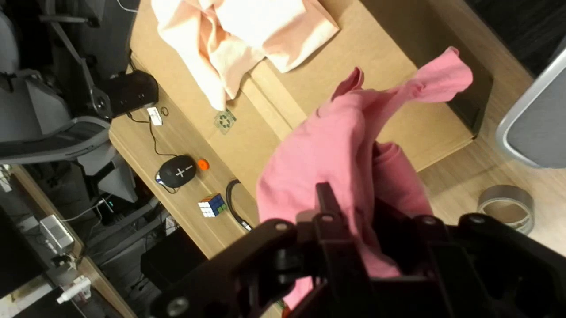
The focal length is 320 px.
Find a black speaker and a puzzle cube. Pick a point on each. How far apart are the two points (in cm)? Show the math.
Black speaker: pixel (177, 171), depth ~ 105.1 cm
Puzzle cube: pixel (212, 205), depth ~ 108.3 cm
Offset in the image plane ~ 15.7 cm
Depth offset = 108.3 - 105.1 = 3.2 cm
Total distance = sqrt(offset in the image plane**2 + depth offset**2) = sqrt(15.7**2 + 3.2**2) = 16.0 cm
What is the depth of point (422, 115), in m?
0.36
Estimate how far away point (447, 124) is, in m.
0.35
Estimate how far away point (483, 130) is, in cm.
57.7
